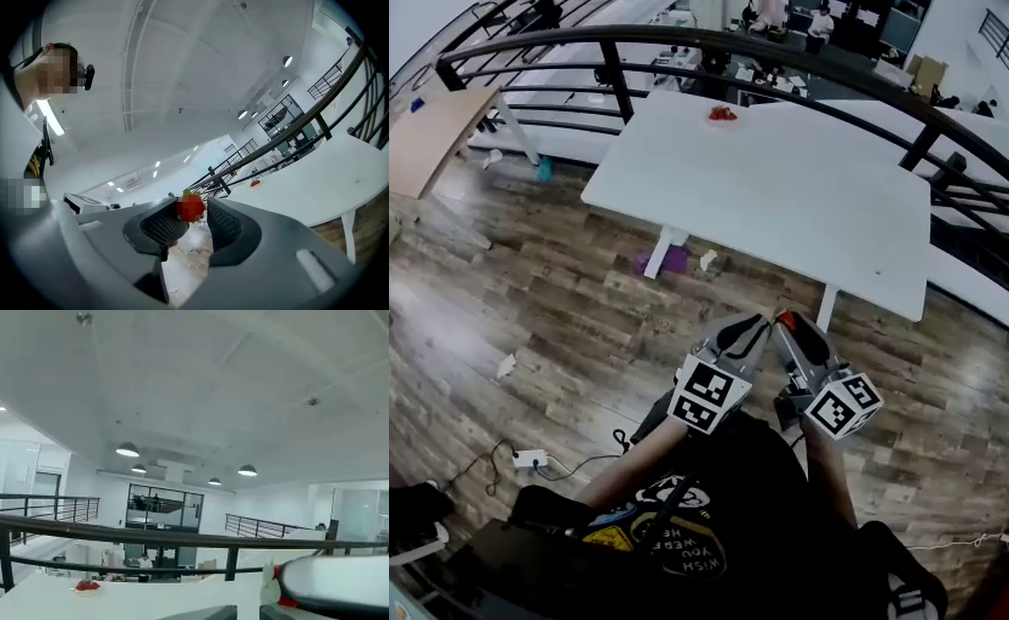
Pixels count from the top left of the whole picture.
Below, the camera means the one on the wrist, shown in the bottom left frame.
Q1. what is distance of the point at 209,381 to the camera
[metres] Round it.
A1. about 3.94 metres

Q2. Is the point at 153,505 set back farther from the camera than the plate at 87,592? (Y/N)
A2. Y

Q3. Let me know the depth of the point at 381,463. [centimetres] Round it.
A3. about 293 centimetres

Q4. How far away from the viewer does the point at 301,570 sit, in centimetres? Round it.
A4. about 8 centimetres

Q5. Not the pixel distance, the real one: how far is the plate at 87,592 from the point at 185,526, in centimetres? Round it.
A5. about 686 centimetres

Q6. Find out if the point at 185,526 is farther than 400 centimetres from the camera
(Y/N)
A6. Y

